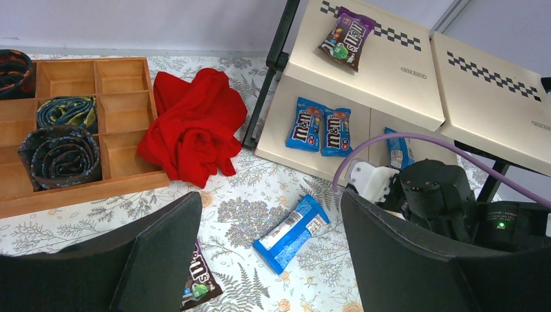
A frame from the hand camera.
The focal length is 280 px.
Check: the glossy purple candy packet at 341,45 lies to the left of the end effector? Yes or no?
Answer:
No
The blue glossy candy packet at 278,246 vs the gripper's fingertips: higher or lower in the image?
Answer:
Lower
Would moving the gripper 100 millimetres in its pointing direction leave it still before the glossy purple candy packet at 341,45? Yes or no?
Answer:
Yes
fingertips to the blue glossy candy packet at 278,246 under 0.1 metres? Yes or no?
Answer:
No
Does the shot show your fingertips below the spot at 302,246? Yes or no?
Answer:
No
